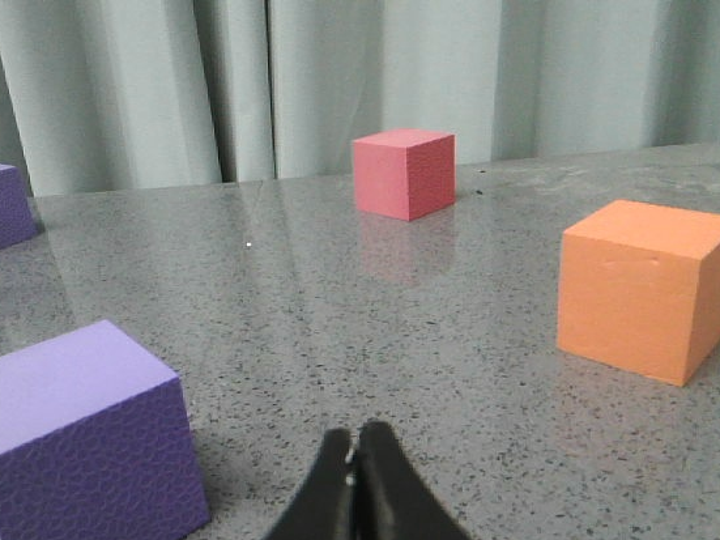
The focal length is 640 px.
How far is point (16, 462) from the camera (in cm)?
17.9
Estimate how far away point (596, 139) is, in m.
0.700
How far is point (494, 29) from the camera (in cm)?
62.8
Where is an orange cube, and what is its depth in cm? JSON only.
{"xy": [646, 268], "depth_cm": 27.5}
